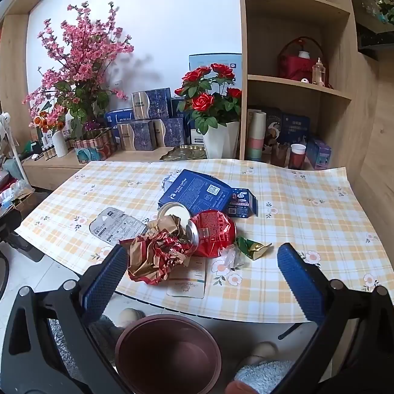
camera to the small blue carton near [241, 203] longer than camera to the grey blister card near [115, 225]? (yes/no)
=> yes
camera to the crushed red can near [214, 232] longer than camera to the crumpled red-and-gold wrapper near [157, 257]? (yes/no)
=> yes
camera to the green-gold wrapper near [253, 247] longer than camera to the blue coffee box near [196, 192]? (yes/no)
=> no
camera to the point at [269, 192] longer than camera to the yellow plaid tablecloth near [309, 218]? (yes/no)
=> yes
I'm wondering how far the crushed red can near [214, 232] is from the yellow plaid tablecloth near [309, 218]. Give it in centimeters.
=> I'd say 28.6 centimeters.
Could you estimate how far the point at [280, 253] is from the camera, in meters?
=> Estimated at 0.104 meters.
